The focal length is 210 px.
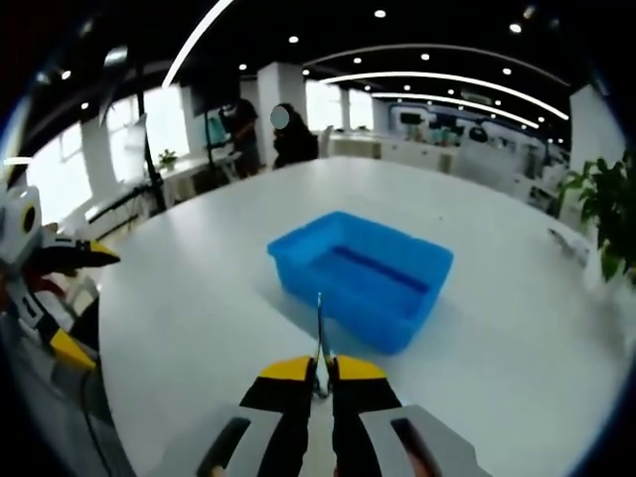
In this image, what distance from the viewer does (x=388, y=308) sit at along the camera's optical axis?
0.686ft

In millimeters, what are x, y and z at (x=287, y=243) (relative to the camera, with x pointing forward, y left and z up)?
(238, 38, 11)

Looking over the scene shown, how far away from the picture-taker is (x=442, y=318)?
7.61 inches

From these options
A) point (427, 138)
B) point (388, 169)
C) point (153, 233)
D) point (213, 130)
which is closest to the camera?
point (153, 233)

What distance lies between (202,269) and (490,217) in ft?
2.088

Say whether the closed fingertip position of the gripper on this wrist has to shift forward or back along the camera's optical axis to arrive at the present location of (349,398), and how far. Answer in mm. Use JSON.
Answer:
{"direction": "back", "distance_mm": 62}

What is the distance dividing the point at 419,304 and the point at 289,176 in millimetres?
630

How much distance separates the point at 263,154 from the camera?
3.621 meters

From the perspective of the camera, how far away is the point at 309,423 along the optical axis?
0.119 metres

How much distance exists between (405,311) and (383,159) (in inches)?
101.73

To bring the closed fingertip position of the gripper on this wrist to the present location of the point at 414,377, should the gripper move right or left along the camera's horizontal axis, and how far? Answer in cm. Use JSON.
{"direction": "right", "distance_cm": 7.6}

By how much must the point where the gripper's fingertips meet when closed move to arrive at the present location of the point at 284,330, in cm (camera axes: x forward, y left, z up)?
(7.0, 4.0, -1.4)

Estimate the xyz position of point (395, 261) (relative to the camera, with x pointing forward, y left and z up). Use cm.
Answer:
(25.3, -9.2, -1.1)

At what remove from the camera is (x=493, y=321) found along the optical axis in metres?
0.176

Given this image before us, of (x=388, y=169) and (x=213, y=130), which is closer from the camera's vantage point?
(x=388, y=169)

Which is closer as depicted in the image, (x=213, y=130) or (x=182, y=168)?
(x=213, y=130)

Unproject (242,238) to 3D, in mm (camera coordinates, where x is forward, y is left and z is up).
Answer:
(348, 136, 25)

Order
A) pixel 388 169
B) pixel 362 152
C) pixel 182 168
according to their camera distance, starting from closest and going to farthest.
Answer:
1. pixel 388 169
2. pixel 182 168
3. pixel 362 152

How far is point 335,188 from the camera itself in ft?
1.840

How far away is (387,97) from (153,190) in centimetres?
591.3

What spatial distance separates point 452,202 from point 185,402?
65.4cm

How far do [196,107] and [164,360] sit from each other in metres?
1.990

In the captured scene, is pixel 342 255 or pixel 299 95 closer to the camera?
pixel 342 255

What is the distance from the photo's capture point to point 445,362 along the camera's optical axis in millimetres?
151

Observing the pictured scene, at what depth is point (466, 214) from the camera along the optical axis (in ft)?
1.362

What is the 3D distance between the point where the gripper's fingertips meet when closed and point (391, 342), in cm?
6.4

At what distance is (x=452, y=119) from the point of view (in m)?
3.391
